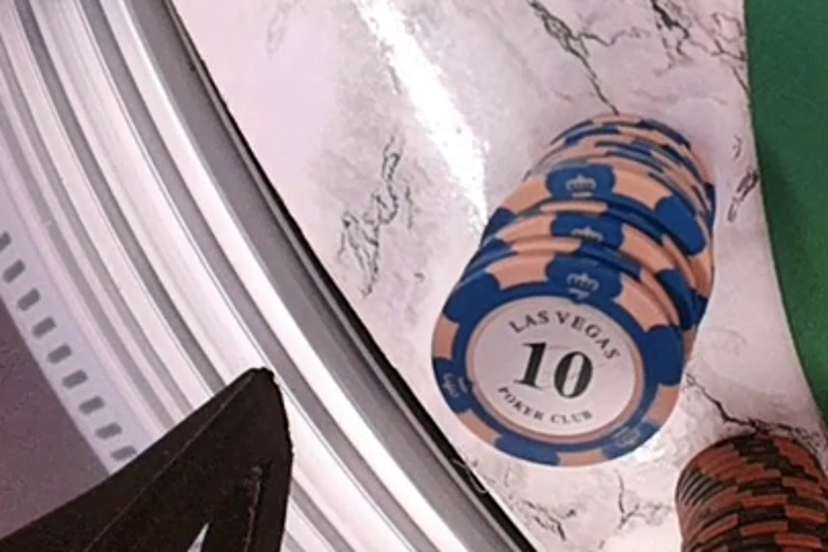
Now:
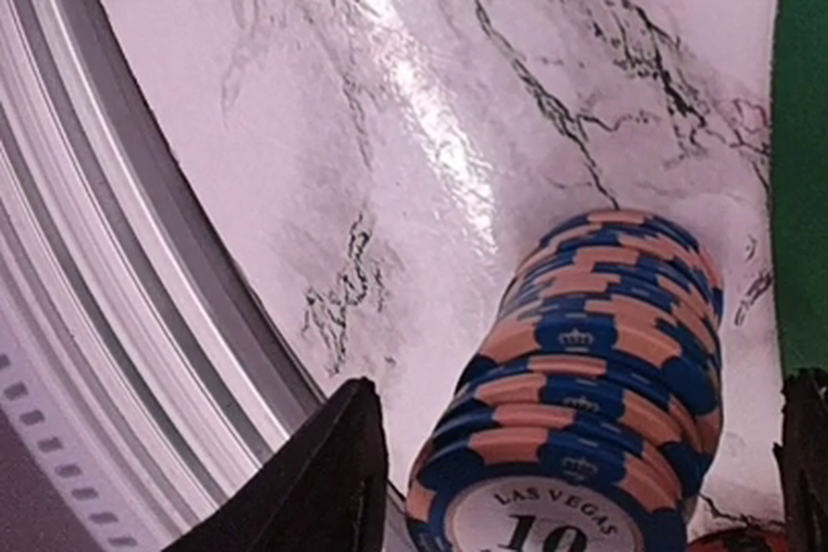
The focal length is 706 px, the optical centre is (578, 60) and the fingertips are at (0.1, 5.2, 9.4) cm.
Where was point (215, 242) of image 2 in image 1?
[258, 175]
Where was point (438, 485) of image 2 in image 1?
[461, 316]
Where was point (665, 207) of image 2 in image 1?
[659, 111]
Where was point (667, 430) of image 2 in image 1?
[662, 259]
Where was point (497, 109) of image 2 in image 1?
[510, 33]
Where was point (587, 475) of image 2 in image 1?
[589, 291]
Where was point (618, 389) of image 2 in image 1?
[618, 222]
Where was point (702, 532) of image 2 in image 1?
[714, 439]
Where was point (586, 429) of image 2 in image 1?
[590, 252]
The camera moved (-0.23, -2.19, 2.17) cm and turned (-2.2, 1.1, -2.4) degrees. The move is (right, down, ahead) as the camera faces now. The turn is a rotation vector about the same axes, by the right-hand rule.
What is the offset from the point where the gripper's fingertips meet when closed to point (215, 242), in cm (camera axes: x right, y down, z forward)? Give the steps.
In image 1: (258, 175)
Lens distortion: too large to triangulate
Depth ≈ 14.5 cm
Right of the camera ≈ -8.4 cm
Down from the camera ≈ 4.2 cm
From the fingertips = (right, down, depth) - fingertips = (-8.4, 4.2, 14.5) - (0.1, 5.2, 9.4) = (-8.5, -1.0, 5.1) cm
Between the fingers? no
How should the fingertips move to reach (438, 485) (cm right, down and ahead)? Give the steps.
In image 1: (461, 316)
Lens distortion: too large to triangulate
Depth ≈ 8.0 cm
Right of the camera ≈ -1.8 cm
Down from the camera ≈ 5.6 cm
From the fingertips = (right, down, depth) - fingertips = (-1.8, 5.6, 8.0) - (0.1, 5.2, 9.4) = (-1.9, 0.4, -1.4) cm
Between the fingers? yes
